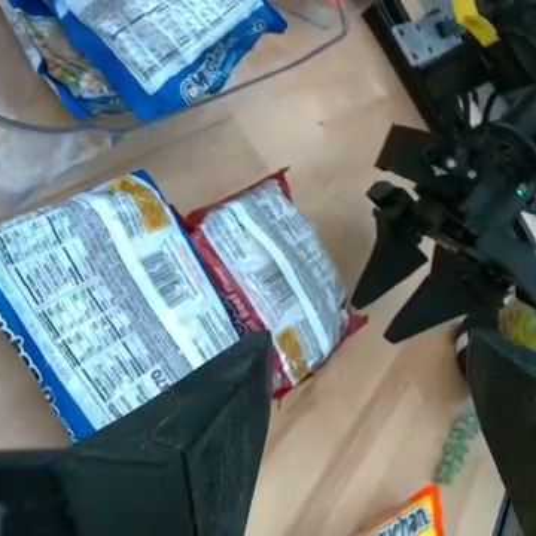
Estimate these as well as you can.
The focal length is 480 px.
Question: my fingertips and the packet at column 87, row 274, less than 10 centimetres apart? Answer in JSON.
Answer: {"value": false}

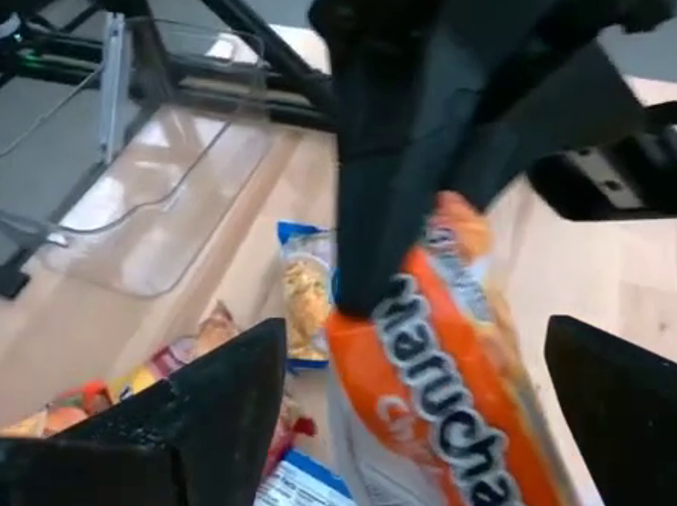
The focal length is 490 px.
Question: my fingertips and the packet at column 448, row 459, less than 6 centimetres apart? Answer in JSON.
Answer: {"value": true}

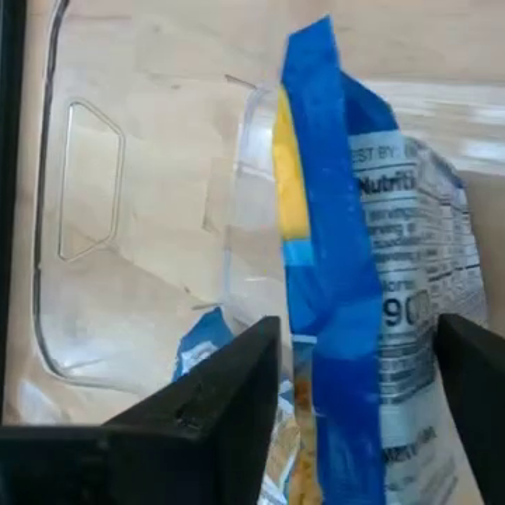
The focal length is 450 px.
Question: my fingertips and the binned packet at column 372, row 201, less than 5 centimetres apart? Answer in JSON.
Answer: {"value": true}

